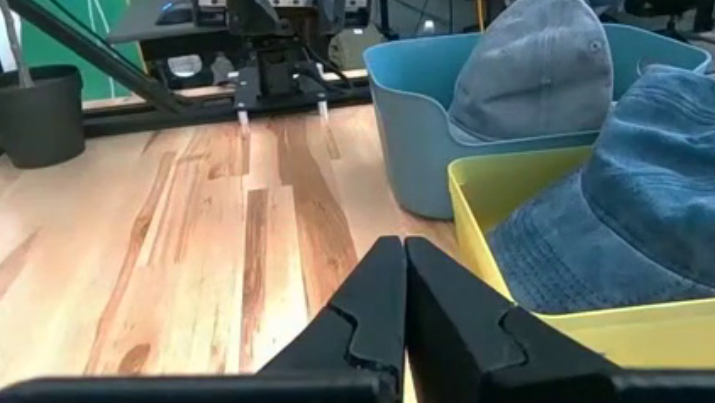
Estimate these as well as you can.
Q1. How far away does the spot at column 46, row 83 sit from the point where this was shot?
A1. Roughly 62.0 centimeters.

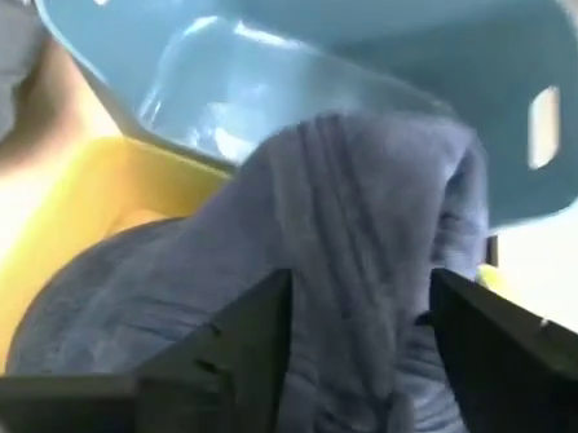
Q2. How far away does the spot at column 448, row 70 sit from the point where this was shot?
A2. Roughly 32.5 centimeters.

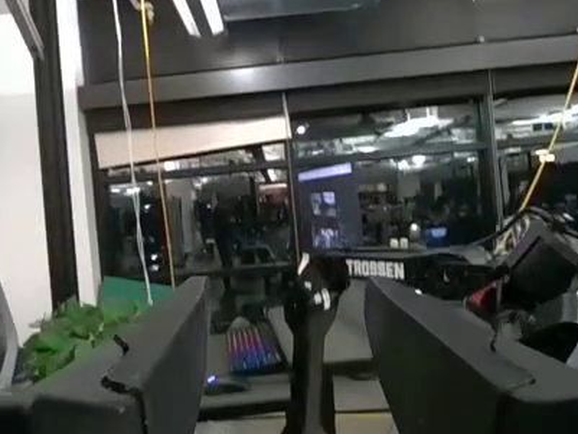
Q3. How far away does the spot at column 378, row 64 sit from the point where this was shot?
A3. Roughly 375.2 centimeters.

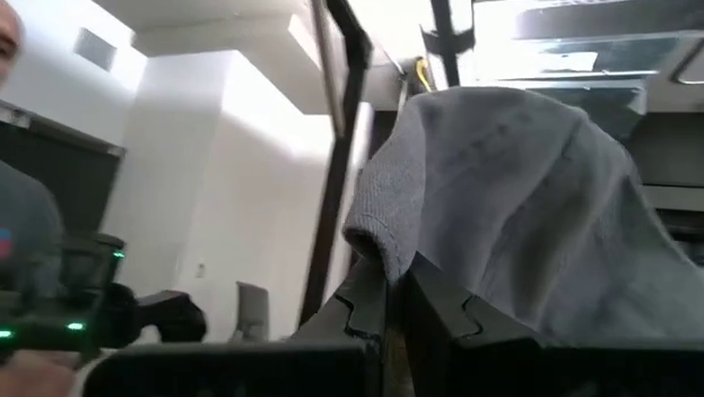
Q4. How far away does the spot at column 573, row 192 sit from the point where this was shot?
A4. Roughly 15.9 centimeters.

